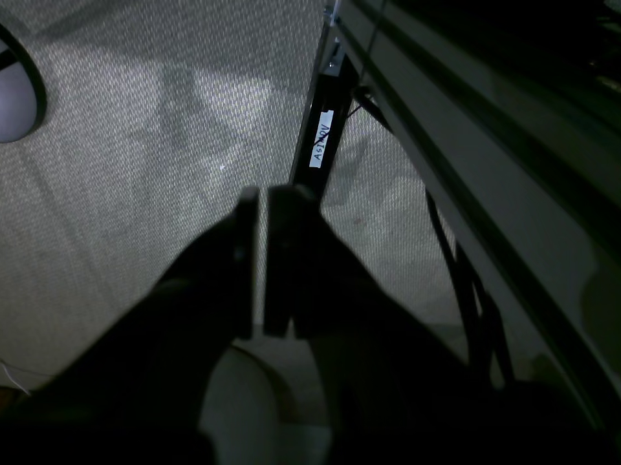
The distance between the lens and pixel (232,172) is 64cm.
Relative to the camera, pixel (266,101) sits at a depth of 57cm.
The 3D distance between pixel (286,152) and pixel (134,101) comes to 27cm.
